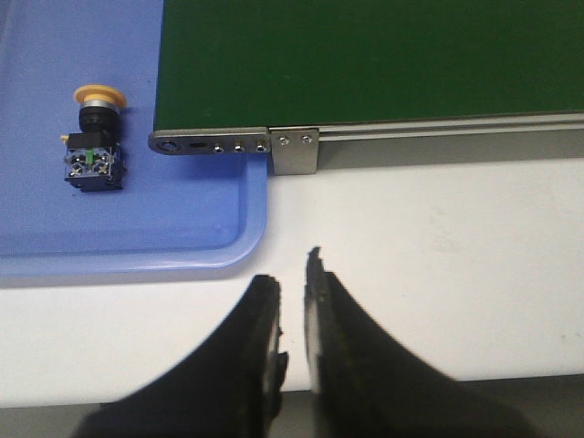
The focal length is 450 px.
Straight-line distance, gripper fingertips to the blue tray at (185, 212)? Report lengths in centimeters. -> Approximately 24.6 cm.
